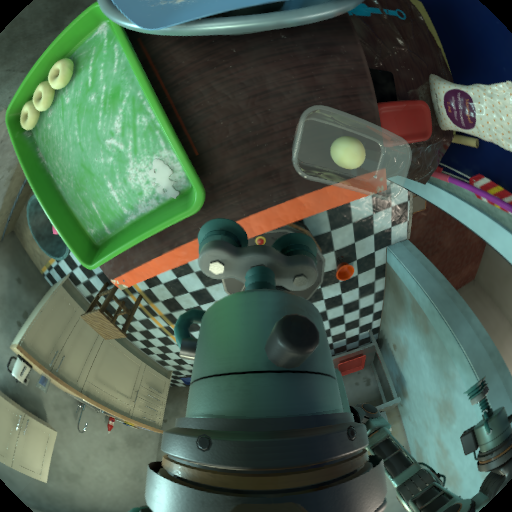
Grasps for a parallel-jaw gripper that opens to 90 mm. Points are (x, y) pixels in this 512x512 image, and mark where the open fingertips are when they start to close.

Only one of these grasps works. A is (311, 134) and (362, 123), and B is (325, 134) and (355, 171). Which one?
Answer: B

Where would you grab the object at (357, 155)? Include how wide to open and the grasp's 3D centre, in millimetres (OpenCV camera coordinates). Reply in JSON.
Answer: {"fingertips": [[338, 172], [347, 129]], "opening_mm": 65, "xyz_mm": [119, -144, 237]}

